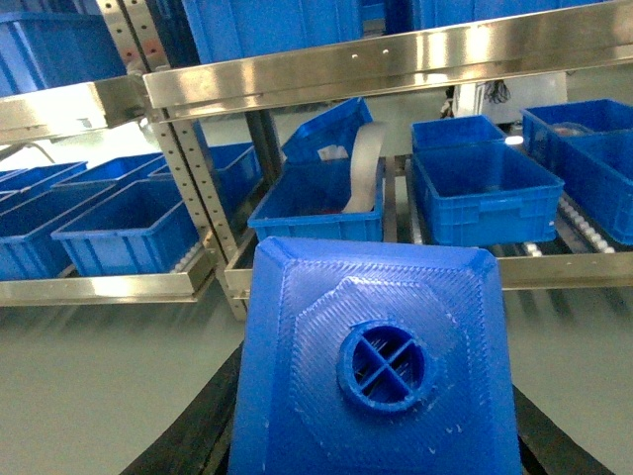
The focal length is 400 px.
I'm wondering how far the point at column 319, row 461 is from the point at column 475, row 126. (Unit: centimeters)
187.3 cm

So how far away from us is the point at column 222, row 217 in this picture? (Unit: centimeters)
119.4 cm

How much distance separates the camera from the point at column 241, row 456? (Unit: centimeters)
6.4 cm

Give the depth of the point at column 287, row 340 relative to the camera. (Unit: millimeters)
65 mm

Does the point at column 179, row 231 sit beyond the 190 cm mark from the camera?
No

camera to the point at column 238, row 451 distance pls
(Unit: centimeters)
6.4 cm

